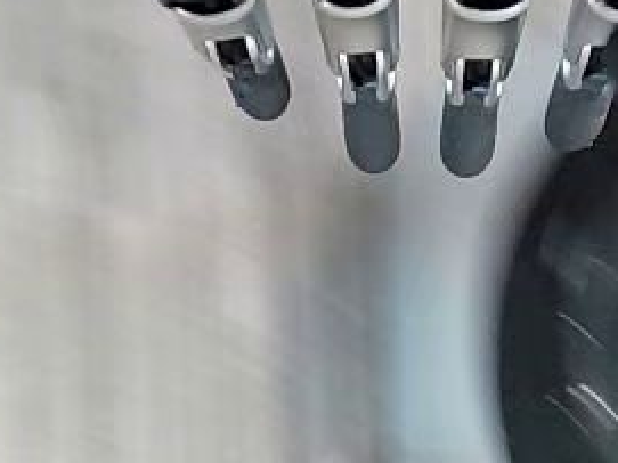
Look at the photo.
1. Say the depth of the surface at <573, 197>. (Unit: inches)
23.7 inches
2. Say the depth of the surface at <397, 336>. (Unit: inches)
30.5 inches
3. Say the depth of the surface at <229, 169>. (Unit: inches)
27.9 inches
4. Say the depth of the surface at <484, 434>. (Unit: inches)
26.2 inches
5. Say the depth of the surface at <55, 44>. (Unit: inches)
25.5 inches
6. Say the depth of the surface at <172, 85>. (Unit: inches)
27.3 inches
